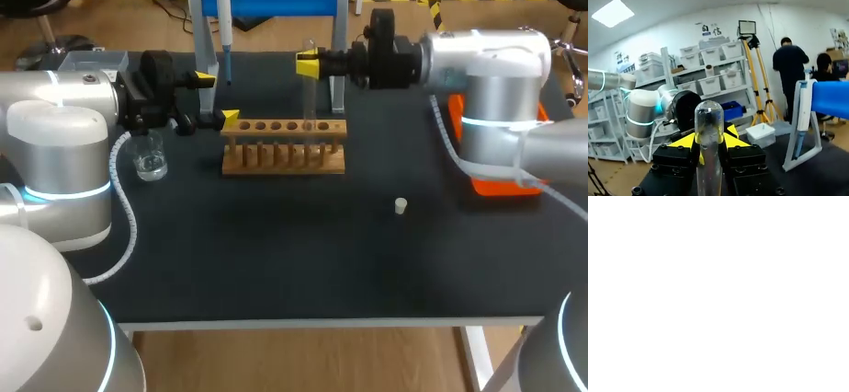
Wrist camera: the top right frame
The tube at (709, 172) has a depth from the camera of 0.1 meters.
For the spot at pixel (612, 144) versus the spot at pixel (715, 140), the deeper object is the spot at pixel (612, 144).
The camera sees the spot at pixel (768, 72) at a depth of 2.4 meters.
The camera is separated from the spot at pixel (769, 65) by 2.4 meters.
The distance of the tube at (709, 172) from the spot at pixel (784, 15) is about 3.4 meters.
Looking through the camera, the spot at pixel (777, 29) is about 2.3 meters away.
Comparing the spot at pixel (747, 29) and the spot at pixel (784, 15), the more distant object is the spot at pixel (784, 15).
